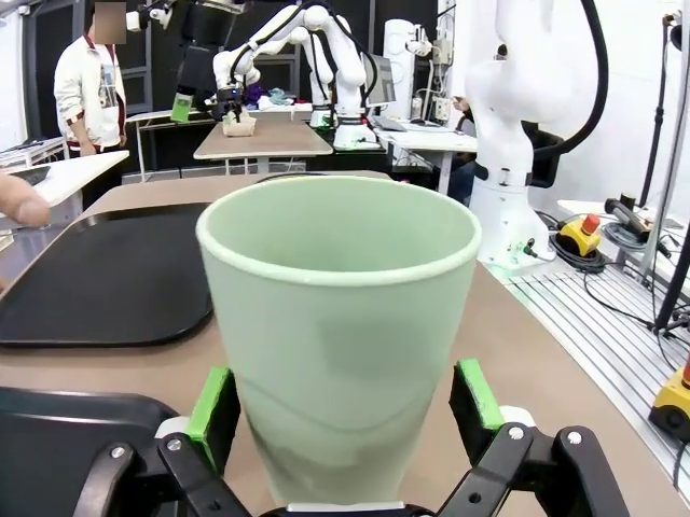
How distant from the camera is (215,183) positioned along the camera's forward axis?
74.0 centimetres

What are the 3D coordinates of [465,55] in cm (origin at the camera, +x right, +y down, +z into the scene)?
(136.0, -236.2, 383.5)

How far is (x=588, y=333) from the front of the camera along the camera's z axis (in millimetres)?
557

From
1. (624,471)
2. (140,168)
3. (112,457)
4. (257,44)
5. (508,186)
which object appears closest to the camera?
(112,457)

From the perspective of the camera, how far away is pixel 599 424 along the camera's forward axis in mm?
217

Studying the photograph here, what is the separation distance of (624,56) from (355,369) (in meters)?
3.133

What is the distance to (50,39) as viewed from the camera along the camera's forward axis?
121.45 inches

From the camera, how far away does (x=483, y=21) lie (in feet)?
11.034

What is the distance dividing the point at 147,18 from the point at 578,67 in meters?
3.209

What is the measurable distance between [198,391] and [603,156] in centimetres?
311.0

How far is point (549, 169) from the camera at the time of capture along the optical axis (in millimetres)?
2389

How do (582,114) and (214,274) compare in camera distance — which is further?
(582,114)

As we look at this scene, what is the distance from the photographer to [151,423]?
0.212m

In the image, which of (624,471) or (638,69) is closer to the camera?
(624,471)

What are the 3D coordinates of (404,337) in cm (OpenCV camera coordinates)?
(1.4, 1.7, 9.0)

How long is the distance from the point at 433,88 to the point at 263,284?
185.85 inches

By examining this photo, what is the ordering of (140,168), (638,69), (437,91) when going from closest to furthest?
(638,69) < (140,168) < (437,91)

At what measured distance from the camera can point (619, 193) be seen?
230.3cm

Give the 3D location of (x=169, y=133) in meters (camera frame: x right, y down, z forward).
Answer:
(-1.894, -1.425, 3.783)

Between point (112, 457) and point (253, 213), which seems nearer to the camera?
point (112, 457)

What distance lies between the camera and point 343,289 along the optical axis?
8.0cm

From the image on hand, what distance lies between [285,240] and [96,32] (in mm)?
2192

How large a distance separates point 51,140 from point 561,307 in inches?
163.93
